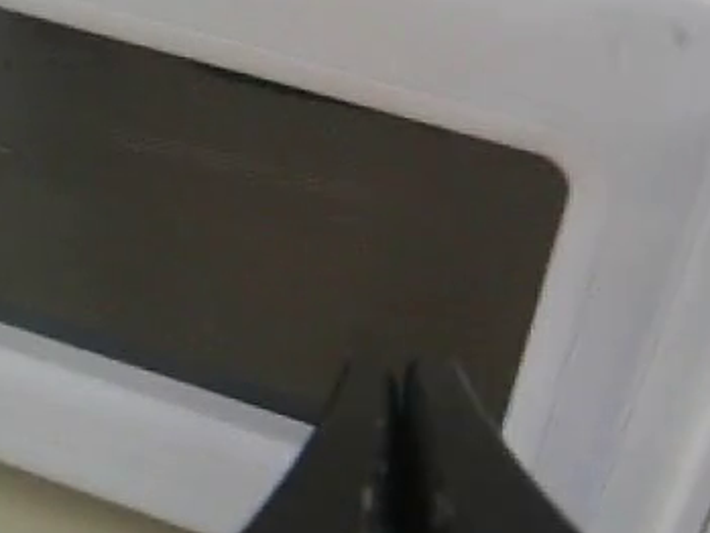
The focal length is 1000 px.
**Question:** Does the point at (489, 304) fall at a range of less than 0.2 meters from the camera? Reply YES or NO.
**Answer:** NO

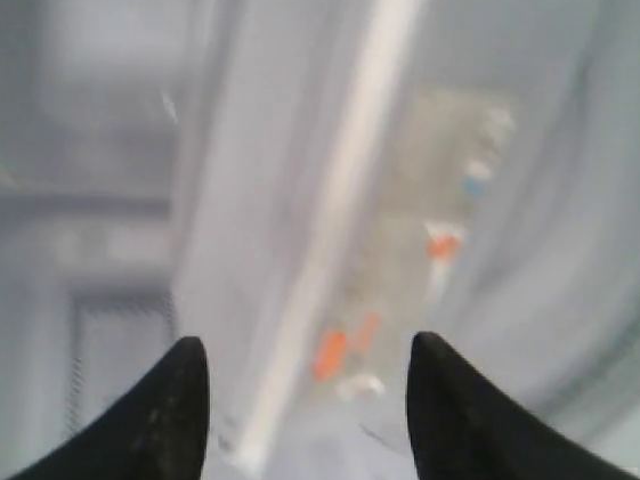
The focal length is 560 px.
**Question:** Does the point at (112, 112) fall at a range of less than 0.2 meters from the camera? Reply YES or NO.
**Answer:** NO

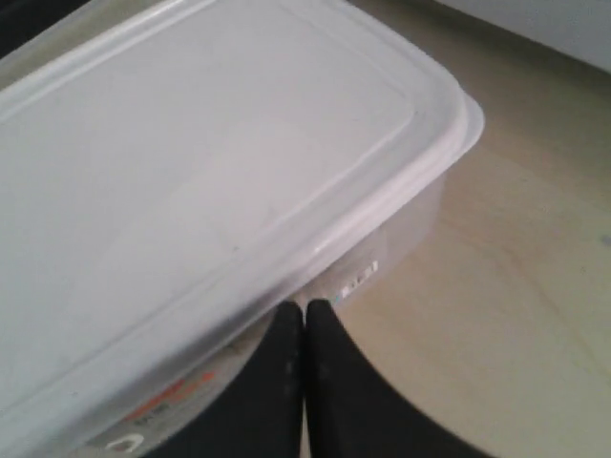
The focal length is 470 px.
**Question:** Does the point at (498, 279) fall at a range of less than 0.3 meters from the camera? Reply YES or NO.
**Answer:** YES

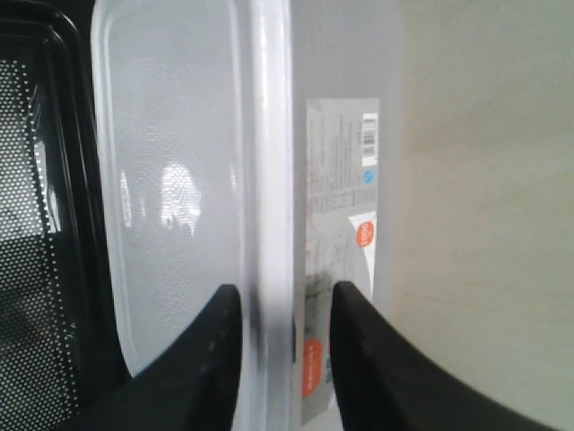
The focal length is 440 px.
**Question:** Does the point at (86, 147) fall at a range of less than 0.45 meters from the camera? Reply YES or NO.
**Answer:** YES

